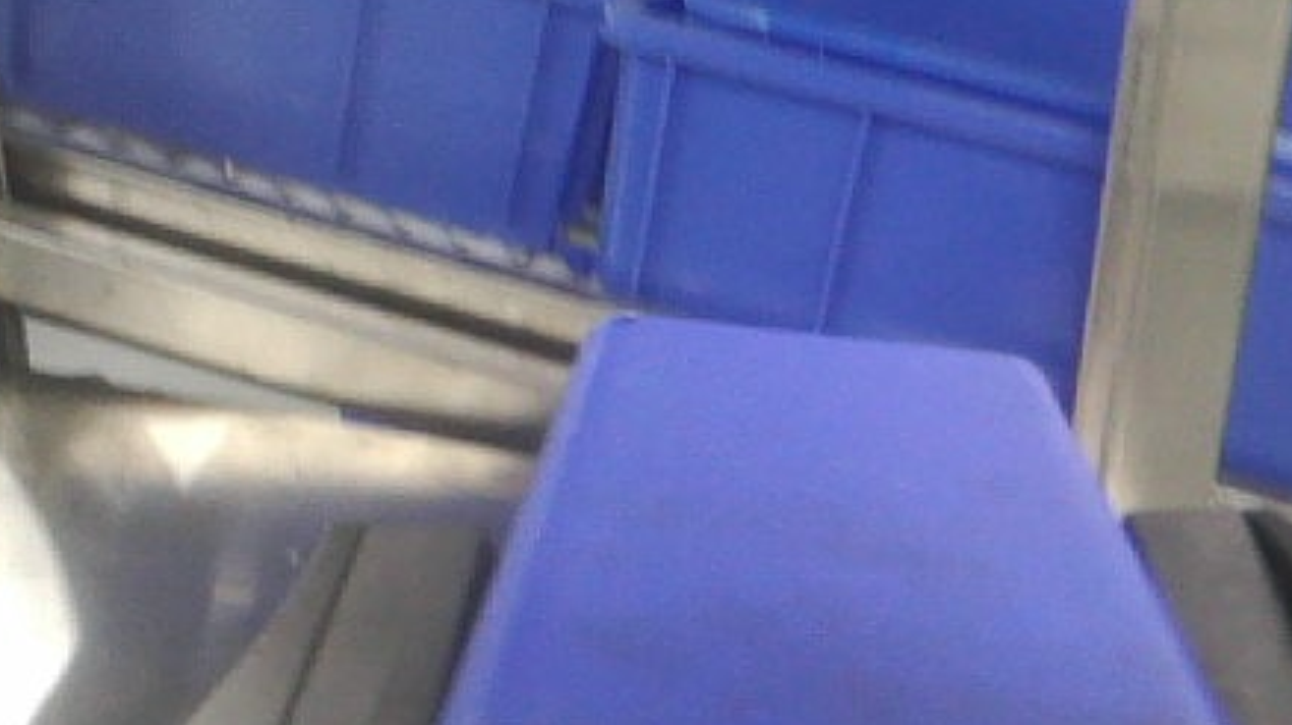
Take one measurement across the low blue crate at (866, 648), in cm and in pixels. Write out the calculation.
Physical size ≈ 4.0 cm
Endpoints: (470, 648), (1184, 648)
Apparent size = 1184 - 470 = 714 px
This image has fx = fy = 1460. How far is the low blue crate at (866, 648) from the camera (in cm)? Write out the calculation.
Depth = focal length × physical size / apparent size = 1460 × 4.0 / 714 = 8.2 cm
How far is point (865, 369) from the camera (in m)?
0.118
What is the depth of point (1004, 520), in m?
0.097
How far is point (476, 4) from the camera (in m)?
0.781
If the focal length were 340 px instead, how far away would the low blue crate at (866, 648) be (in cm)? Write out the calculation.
Depth = focal length × physical size / apparent size = 340 × 4.0 / 714 = 1.9 cm
